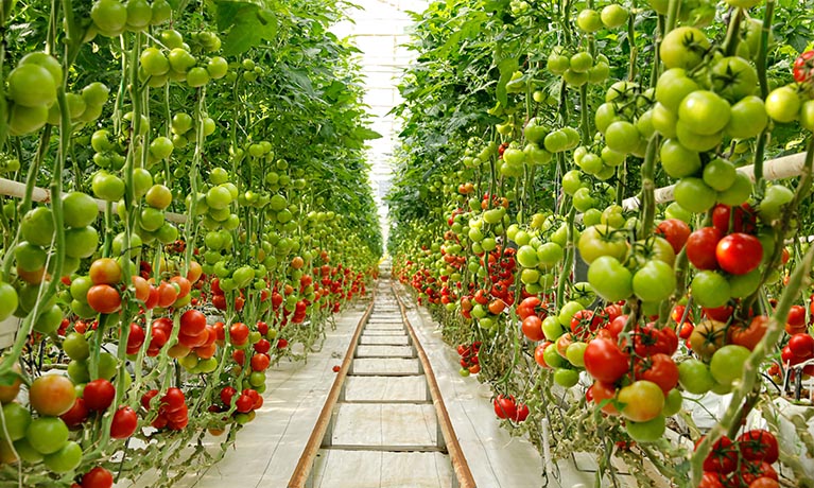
(1) Along the viewing direction, how far away is the spot at [676, 82]? Answer in a sentence.
Solution: The depth is 0.904 metres.
(2) Determine the distance from the green tomato near [602, 243] to the green leaf near [505, 77]. Tell me briefly.
Solution: About 1.366 metres.
(3) Need to know if the green leaf near [505, 77] is further from the camera than the green tomato near [602, 243]. True or false?
Solution: true
(4) distance from camera to the spot at [99, 299]? Tell me briefly.
Solution: 1.299 metres, roughly.
(5) How far does the cluster of red tomatoes near [635, 376] lie from the point of view of this shot? Tell me briefly.
Solution: Looks like 0.990 metres.
